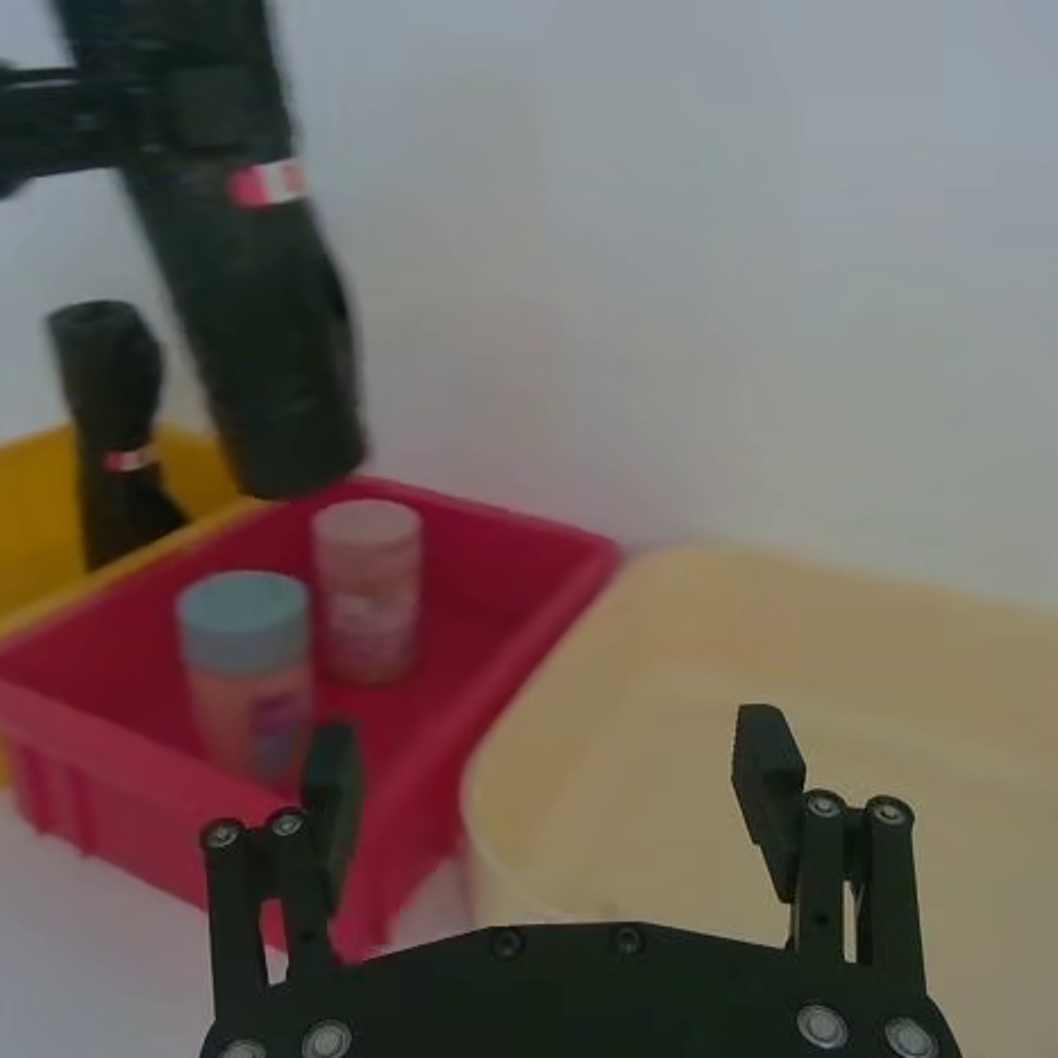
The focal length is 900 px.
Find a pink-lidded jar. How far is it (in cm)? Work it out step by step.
Pixel: (364, 539)
Opposite edges: (367, 500), (367, 684)
Size in the image = 684 - 500 = 184 px
Actual size ≈ 8.9 cm
Depth = focal length * actual size / size in the image = 900 * 8.9 / 184 = 43.5 cm
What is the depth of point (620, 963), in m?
0.110
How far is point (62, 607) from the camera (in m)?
0.356
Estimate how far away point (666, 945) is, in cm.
11.2
